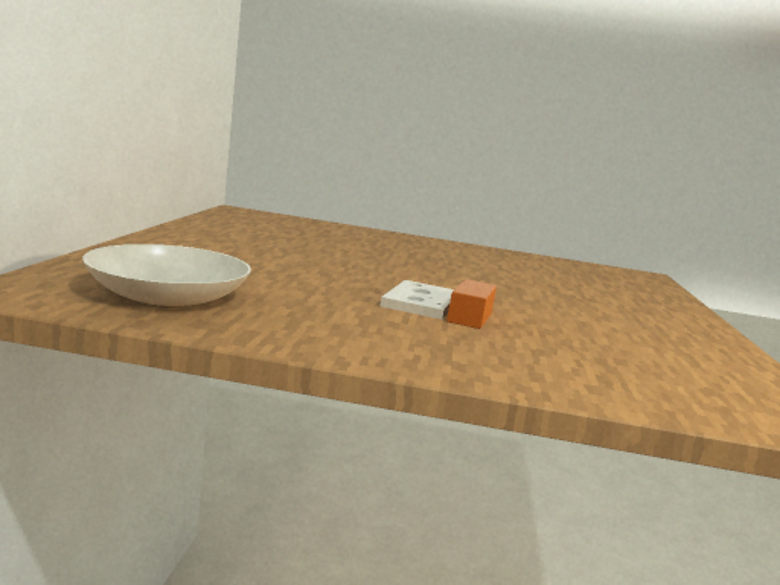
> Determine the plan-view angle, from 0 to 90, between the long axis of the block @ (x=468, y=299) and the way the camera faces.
roughly 15 degrees
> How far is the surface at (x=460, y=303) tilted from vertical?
roughly 0 degrees
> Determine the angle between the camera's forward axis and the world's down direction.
roughly 76 degrees
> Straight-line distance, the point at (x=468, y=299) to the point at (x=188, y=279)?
roughly 353 millimetres
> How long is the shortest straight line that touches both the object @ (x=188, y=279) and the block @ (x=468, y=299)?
roughly 248 millimetres
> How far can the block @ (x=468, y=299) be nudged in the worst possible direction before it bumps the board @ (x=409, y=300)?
roughly 7 millimetres
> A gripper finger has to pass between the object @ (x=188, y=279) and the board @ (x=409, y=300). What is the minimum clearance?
roughly 174 millimetres
